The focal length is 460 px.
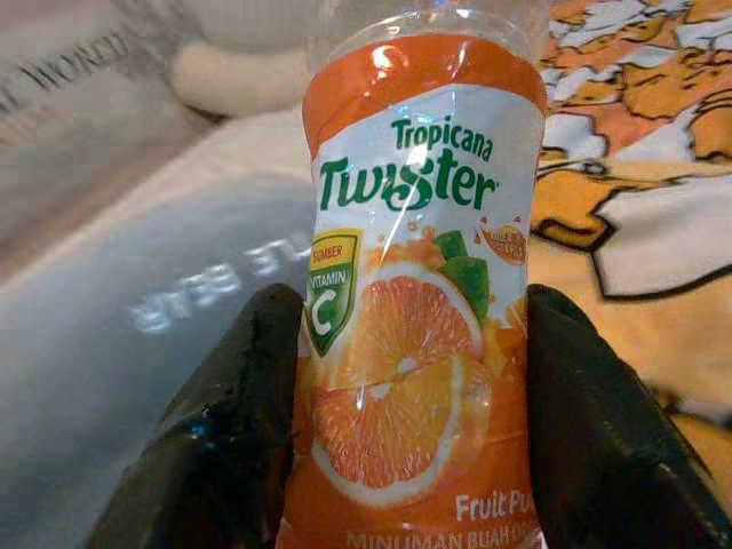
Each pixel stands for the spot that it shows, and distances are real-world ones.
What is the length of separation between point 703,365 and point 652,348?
2.6 cm

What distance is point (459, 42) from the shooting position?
8.3cm

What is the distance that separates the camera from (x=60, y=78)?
1.025 meters

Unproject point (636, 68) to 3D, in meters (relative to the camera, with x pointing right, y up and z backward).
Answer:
(0.360, 0.268, -0.608)

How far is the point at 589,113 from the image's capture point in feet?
1.784

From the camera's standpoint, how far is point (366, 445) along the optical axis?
0.231ft

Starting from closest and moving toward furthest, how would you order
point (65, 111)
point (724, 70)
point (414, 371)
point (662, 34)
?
point (414, 371)
point (724, 70)
point (662, 34)
point (65, 111)

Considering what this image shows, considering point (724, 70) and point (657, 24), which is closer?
point (724, 70)

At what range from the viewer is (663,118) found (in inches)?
18.88

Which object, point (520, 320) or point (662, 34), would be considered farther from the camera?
point (662, 34)

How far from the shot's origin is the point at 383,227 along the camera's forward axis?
7.8 centimetres

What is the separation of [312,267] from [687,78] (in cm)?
63.4

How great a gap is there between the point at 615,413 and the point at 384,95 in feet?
0.205

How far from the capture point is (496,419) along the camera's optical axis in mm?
73

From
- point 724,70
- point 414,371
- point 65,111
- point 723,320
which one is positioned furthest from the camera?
point 65,111

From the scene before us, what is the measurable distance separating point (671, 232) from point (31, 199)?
43.31 inches

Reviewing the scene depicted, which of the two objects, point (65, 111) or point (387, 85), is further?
point (65, 111)

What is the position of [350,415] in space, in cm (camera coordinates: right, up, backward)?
(-0.2, -2.2, -7.2)

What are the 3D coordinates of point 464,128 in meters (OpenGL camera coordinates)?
(0.018, 0.025, -0.082)

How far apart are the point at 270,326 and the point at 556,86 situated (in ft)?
2.260

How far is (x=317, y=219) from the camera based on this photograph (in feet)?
0.294

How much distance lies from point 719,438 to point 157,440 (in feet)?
0.701

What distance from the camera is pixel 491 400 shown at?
0.073 meters
